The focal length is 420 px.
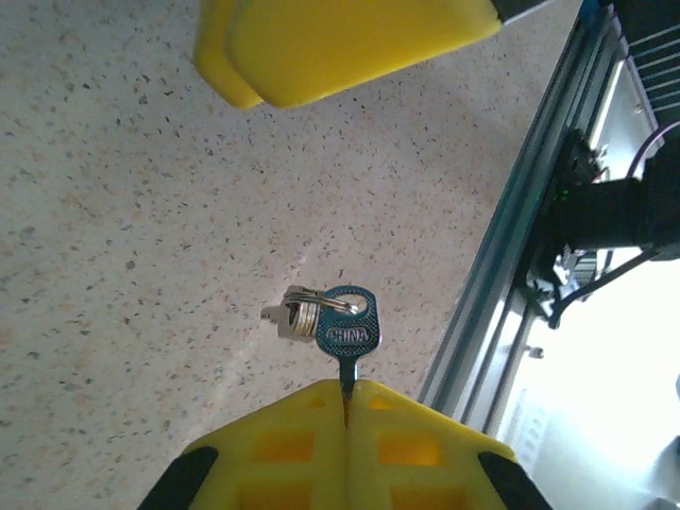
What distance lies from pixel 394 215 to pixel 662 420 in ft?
1.896

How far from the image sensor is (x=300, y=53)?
6.5cm

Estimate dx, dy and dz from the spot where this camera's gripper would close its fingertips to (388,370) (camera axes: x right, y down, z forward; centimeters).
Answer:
(2.9, 3.8, 16.6)

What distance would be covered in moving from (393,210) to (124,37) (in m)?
0.169

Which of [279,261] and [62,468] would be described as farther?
[279,261]

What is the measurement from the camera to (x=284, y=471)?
5.8 centimetres

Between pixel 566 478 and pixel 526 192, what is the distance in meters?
0.279

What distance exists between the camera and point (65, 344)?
0.156 meters

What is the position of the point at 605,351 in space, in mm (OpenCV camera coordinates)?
(300, 109, 463)

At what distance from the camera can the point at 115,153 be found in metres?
0.169

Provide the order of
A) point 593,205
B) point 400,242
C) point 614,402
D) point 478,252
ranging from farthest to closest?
point 614,402 > point 593,205 > point 478,252 > point 400,242

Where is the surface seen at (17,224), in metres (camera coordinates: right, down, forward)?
(-0.117, -0.011, 0.149)

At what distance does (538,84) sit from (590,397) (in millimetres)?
327

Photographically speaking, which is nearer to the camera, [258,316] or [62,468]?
[62,468]

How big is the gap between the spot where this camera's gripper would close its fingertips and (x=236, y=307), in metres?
0.118

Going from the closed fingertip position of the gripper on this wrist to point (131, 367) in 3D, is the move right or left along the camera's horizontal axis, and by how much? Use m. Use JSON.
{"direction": "left", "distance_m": 0.088}

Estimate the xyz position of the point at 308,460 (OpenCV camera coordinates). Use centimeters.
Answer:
(-0.5, 3.2, 6.4)

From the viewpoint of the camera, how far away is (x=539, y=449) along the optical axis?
1.202ft

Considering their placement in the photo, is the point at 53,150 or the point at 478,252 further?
the point at 478,252

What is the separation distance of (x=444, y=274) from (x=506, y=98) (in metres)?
0.175

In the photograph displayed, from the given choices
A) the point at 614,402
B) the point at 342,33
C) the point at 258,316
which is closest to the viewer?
the point at 342,33

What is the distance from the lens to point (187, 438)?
0.599 ft

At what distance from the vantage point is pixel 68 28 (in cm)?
16.1

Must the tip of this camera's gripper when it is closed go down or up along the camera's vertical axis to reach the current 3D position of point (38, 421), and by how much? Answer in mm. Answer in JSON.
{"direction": "down", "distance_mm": 27}

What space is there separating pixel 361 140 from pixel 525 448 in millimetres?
295

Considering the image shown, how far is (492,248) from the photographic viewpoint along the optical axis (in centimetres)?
33.4

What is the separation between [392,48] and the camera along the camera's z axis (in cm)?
6.3
